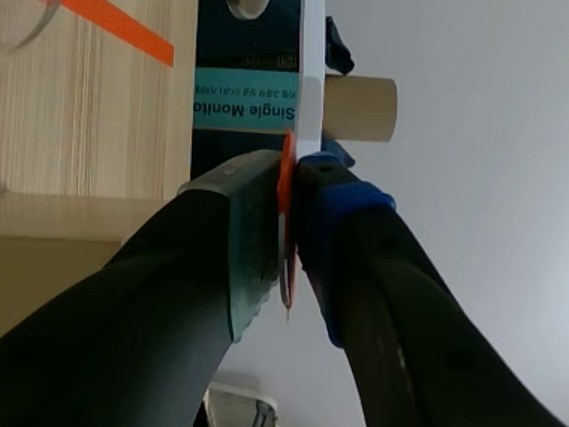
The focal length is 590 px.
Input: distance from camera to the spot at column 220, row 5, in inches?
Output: 25.4 inches
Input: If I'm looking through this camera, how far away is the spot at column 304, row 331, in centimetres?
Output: 199.4 centimetres
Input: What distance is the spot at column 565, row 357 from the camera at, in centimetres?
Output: 187.1 centimetres
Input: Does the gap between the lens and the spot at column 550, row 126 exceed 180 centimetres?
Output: nope
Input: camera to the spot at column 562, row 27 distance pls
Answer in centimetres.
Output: 108.6 centimetres
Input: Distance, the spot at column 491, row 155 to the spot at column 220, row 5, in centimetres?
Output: 87.8 centimetres
